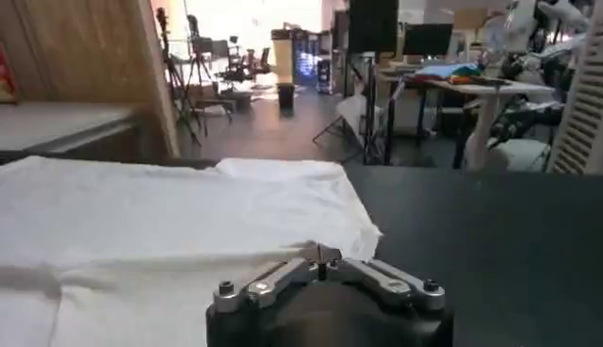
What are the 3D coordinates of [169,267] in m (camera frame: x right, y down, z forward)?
(-0.122, 0.081, 0.276)

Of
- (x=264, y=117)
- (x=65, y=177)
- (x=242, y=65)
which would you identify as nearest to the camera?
(x=65, y=177)

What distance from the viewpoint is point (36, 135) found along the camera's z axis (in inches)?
30.30

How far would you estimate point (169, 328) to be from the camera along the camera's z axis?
21.5 centimetres

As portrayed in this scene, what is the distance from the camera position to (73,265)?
0.923 feet

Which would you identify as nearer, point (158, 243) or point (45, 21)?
point (158, 243)

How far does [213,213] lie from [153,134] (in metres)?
0.927

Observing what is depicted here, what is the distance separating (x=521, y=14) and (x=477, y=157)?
65.15 inches

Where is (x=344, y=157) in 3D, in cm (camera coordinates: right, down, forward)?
(41.1, -19.9, 312.1)

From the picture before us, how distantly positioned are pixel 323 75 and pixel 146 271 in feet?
21.303

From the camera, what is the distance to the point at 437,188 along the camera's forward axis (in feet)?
1.366

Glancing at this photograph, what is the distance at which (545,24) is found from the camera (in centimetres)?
240.5

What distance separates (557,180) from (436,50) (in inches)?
162.33

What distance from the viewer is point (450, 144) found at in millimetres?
3499

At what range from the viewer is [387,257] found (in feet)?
0.934

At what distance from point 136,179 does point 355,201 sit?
33.9 centimetres

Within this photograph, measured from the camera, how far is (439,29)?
3.910 metres

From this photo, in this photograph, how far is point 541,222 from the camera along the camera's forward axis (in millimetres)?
333

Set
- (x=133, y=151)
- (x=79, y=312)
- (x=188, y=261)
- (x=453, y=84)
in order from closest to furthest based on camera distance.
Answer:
(x=79, y=312)
(x=188, y=261)
(x=133, y=151)
(x=453, y=84)

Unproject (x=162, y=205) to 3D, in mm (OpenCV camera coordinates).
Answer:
(-180, 35, 391)

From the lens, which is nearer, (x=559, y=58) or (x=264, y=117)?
(x=559, y=58)

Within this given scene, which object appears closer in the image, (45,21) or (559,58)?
(45,21)

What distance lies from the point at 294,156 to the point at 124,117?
2245mm
